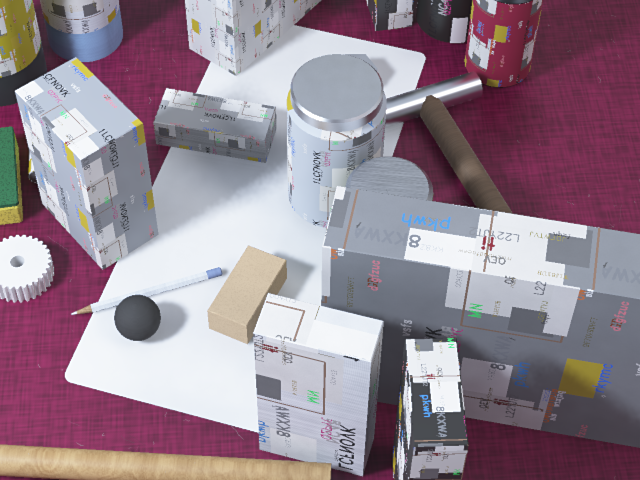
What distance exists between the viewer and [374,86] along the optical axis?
1.186 metres

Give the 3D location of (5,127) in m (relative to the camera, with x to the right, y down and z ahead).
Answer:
(-0.295, -0.105, 1.312)

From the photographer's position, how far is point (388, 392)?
1160 mm

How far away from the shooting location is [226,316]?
119.0 centimetres

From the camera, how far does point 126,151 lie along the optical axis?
116.3 cm

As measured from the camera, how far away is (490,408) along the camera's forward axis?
1149mm

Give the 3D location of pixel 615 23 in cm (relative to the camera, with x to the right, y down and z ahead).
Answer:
(30.5, -22.3, 144.4)

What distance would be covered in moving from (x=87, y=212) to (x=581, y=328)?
432mm

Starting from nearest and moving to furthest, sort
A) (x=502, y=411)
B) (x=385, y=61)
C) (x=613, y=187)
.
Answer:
(x=502, y=411)
(x=613, y=187)
(x=385, y=61)

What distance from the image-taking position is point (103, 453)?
1.119 meters

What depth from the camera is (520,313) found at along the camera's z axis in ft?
3.387

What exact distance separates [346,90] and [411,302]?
22.4 centimetres

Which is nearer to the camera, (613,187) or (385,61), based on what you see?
(613,187)

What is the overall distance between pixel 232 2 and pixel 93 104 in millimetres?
214

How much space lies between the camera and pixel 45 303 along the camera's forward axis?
123.2 centimetres

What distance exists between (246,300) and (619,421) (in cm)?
32.6

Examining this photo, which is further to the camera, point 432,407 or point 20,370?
point 20,370
